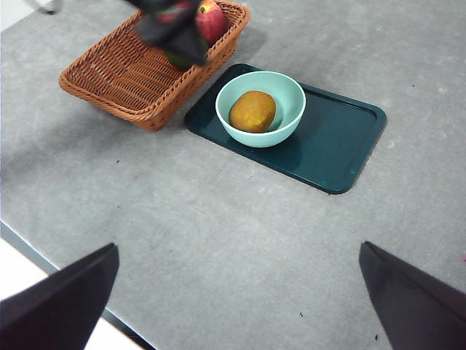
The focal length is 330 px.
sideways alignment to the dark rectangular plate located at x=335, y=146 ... 13.2 cm to the right
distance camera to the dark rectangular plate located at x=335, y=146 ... 45.2 cm
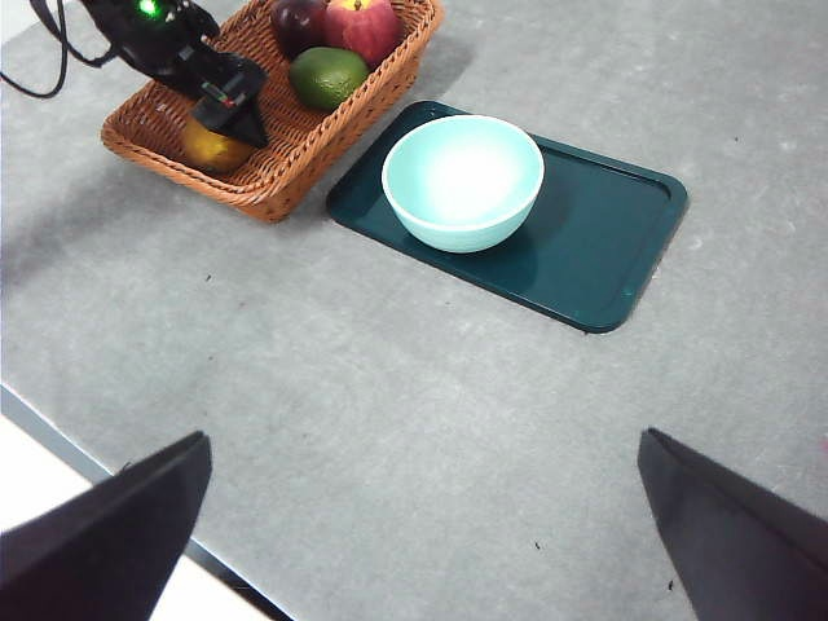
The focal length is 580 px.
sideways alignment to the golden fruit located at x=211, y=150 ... 17.9 cm to the left
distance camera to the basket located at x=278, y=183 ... 44.2 cm
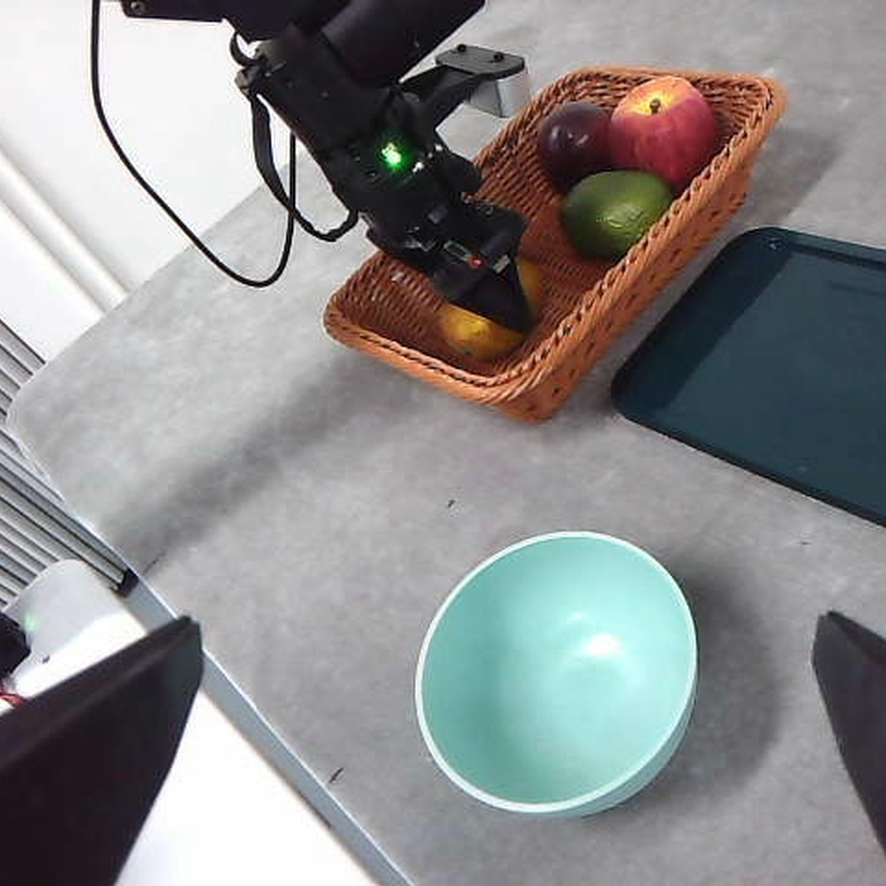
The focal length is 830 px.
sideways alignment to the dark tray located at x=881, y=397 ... 18.8 cm to the right
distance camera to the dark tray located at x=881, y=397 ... 42.1 cm
